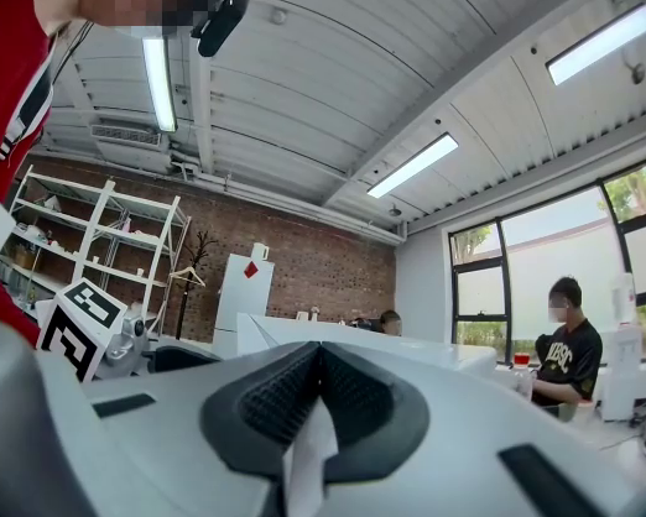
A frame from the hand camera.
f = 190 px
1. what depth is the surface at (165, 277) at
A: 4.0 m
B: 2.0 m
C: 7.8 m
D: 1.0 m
B
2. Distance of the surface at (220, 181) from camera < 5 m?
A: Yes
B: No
A
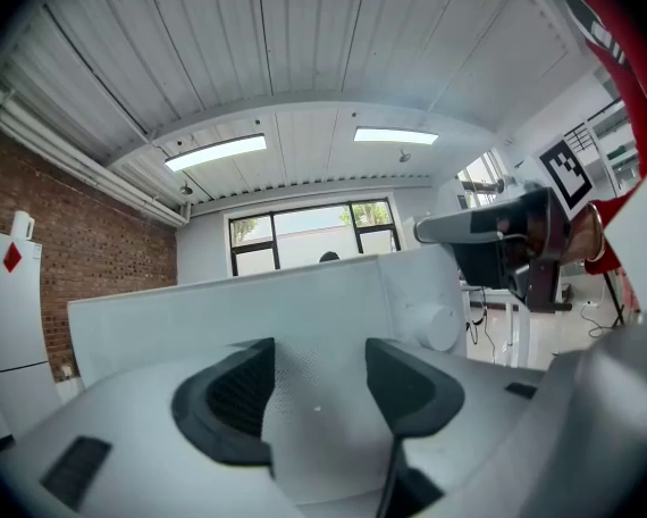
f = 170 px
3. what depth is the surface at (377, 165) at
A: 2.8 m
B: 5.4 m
A
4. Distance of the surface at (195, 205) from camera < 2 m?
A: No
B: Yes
A
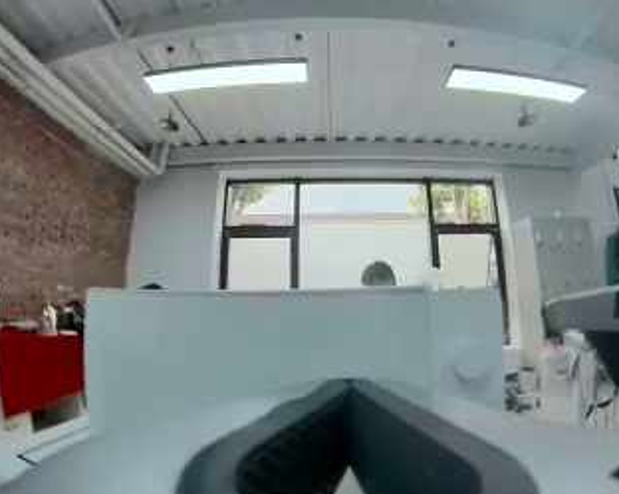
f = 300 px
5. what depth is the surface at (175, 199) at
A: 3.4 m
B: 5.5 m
A
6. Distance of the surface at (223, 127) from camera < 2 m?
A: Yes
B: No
B
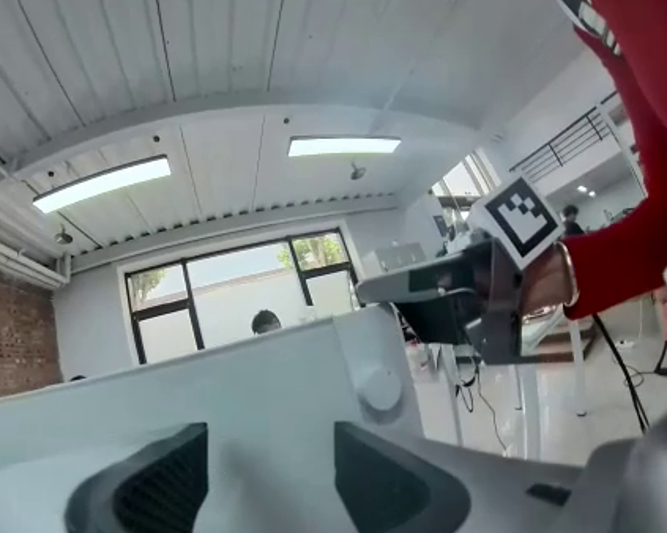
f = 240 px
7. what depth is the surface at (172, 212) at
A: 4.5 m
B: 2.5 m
B
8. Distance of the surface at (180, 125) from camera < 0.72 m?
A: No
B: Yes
A
